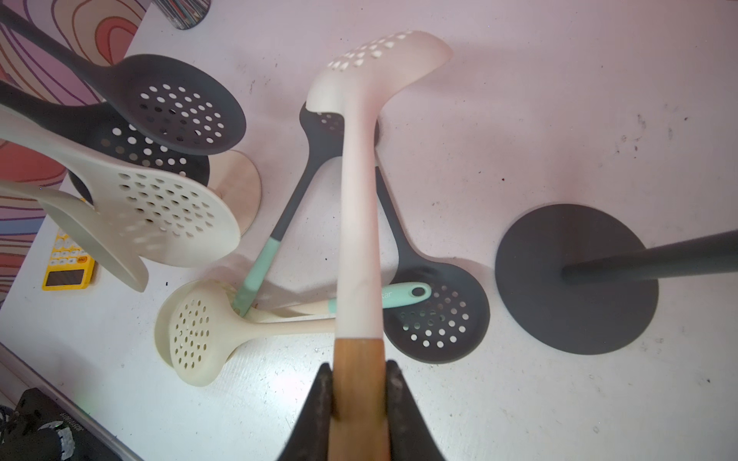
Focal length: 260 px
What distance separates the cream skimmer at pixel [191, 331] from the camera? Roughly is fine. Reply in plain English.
I'd estimate 28cm.
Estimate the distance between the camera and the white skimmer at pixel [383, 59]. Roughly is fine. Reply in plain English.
The white skimmer at pixel [383, 59] sits about 16cm away.
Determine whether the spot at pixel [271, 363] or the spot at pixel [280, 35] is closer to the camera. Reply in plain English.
Going with the spot at pixel [271, 363].
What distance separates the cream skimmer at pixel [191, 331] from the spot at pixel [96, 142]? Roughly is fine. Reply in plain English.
Roughly 19cm.
